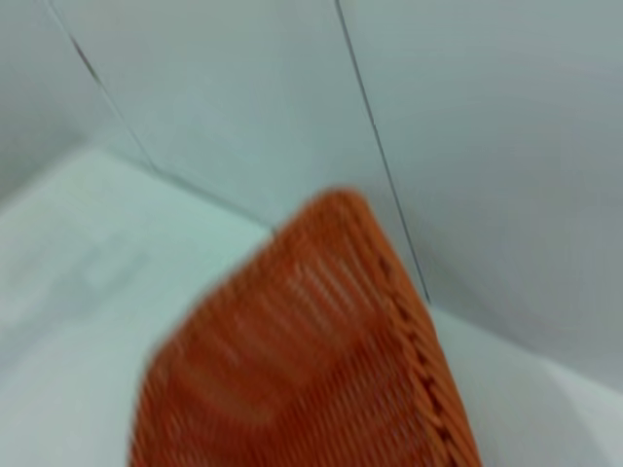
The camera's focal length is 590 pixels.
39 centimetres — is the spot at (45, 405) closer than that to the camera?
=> No.
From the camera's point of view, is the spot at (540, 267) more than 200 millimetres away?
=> Yes.
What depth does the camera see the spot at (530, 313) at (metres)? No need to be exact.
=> 0.37 metres.
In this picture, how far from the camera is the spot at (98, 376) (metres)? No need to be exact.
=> 0.53 metres.
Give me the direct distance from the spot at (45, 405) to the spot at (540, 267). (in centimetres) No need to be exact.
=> 43 centimetres.
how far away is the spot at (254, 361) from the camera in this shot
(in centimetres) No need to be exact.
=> 42 centimetres.
